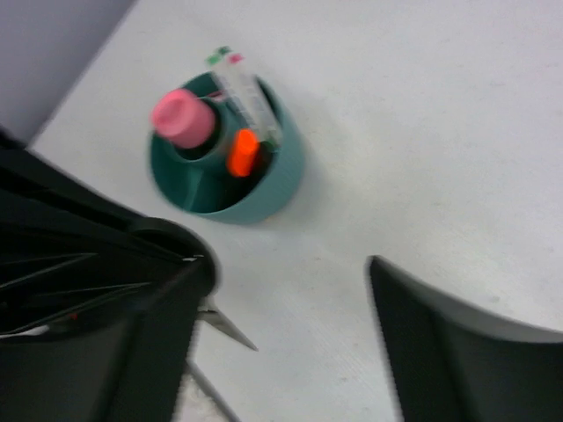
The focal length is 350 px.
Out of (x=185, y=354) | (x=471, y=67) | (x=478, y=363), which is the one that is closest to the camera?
(x=478, y=363)

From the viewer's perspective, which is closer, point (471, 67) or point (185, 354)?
point (185, 354)

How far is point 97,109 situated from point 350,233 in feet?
1.413

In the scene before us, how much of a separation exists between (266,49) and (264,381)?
1.305 feet

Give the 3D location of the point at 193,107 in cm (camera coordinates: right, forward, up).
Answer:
(-7.5, 27.2, 8.6)

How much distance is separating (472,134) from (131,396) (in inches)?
14.43

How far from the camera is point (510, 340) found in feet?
0.201

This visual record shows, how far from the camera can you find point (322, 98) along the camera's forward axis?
40.6cm

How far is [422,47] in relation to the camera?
37.8 centimetres

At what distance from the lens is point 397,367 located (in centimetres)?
11.2

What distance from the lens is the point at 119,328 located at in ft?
0.256

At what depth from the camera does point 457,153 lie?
1.137 ft

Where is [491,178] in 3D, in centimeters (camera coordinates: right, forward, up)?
(19.6, 33.2, 3.6)

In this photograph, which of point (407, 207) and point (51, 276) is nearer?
point (51, 276)

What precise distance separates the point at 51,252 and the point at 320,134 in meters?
0.320

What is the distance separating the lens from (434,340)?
8.4cm

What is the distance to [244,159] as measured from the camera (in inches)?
11.50

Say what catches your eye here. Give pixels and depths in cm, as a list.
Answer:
- teal organizer (286, 180): 33.5 cm
